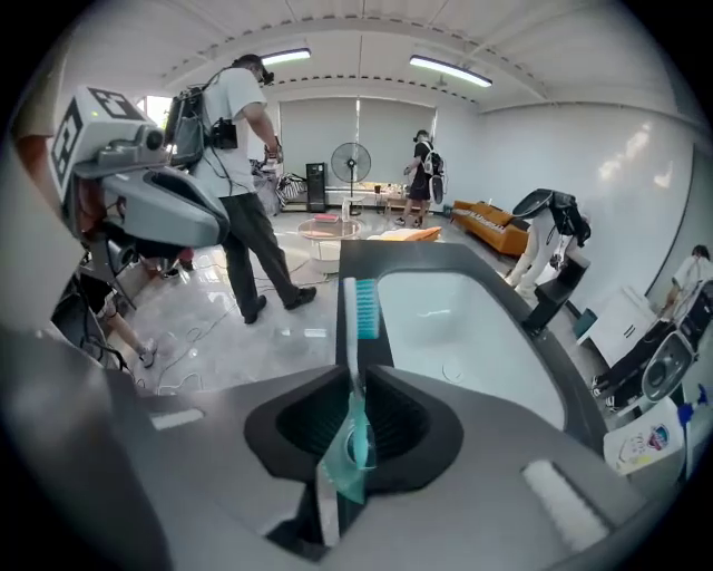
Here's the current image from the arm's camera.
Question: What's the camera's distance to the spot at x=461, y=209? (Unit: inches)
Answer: 119.8 in

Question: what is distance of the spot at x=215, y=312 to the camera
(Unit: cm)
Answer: 125.7 cm

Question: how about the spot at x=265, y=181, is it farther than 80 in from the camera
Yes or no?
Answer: Yes

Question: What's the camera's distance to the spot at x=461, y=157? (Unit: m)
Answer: 2.880 m

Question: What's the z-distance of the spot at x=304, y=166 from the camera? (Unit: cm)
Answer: 334.7 cm

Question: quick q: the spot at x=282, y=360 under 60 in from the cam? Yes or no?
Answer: Yes

